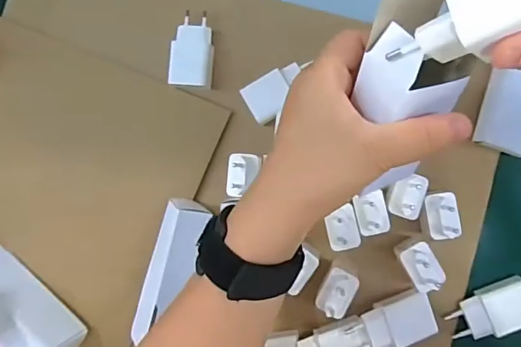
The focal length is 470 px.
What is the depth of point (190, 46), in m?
0.464
